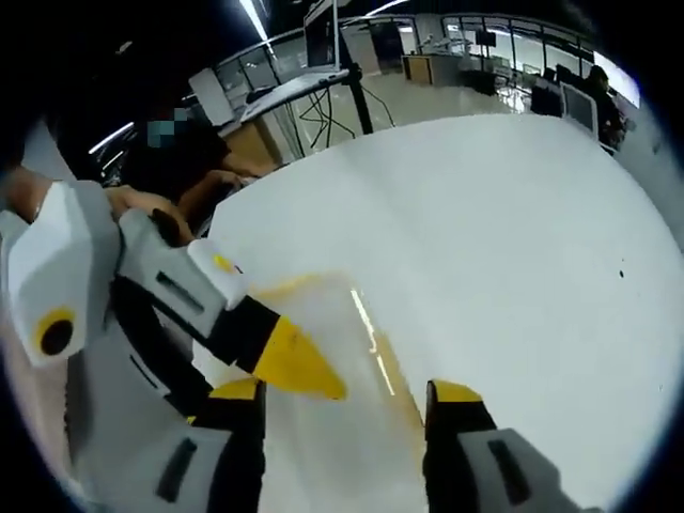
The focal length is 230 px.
The container at pixel column 340, row 444 from the yellow latches at pixel column 398, row 387, distance?
7.0 centimetres
which is deeper the yellow latches at pixel column 398, row 387 or pixel column 391, row 242
pixel column 391, row 242
Please compute the straight-line distance between pixel column 366, row 420 and pixel column 312, row 421.
4.7 centimetres
Between pixel column 366, row 140 and pixel column 366, row 420, which is nearer the lens?
pixel column 366, row 420
Tell me the distance between the camera and pixel column 312, row 421.
16.6 centimetres
Distance of the container at pixel column 340, row 444 from the lens?
15.0 centimetres
Pixel column 501, row 158 nearer to the lens than pixel column 280, row 395? (Y/N)
N
